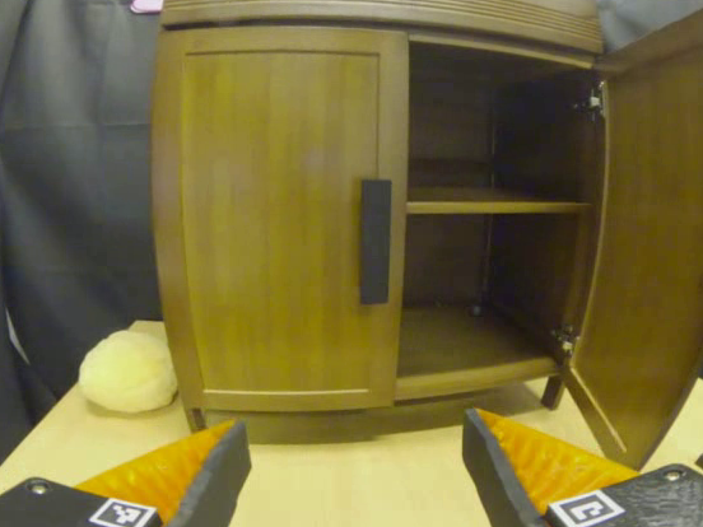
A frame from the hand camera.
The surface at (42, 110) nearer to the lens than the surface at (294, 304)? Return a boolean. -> false
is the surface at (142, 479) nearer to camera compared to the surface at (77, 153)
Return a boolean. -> true
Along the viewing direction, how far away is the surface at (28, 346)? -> 77.1 centimetres
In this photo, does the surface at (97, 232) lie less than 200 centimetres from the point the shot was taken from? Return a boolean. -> true
